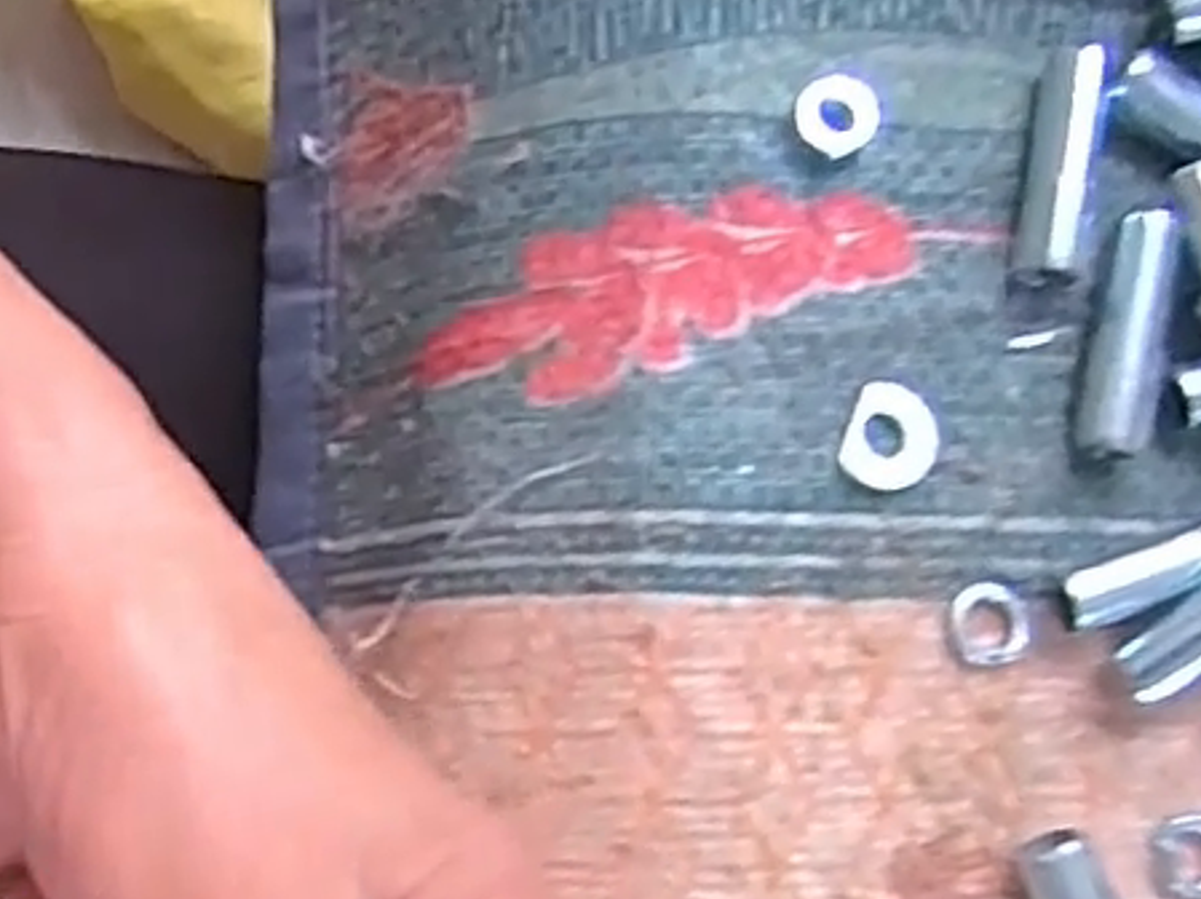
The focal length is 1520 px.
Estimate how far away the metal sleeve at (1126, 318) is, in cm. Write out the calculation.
Edges: (1158, 207), (1104, 460)
Physical size ≈ 4.5 cm
Size in the image = √((1158 - 1104)² + (460 - 207)²) = 259 px
Distance from the camera = focal length × physical size / size in the image = 1520 × 4.5 / 259 = 26.4 cm
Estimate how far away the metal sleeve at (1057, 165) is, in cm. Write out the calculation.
Edges: (1077, 46), (1041, 284)
Physical size ≈ 4.3 cm
Size in the image = √((1077 - 1041)² + (284 - 46)²) = 241 px
Distance from the camera = focal length × physical size / size in the image = 1520 × 4.3 / 241 = 27.1 cm
